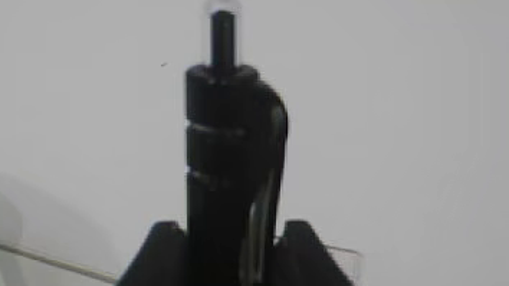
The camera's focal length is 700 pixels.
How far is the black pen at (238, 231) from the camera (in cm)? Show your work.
True size ≈ 1.4 cm
Opposite edges: (187, 231), (275, 232)
Size in pixels = sqrt((275 - 187)^2 + (232 - 231)^2) = 88 px
Distance = focal length * true size / size in pixels = 700 * 1.4 / 88 = 11.1 cm
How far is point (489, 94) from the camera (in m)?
0.441
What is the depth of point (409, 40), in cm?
49.1
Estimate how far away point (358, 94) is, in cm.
44.0
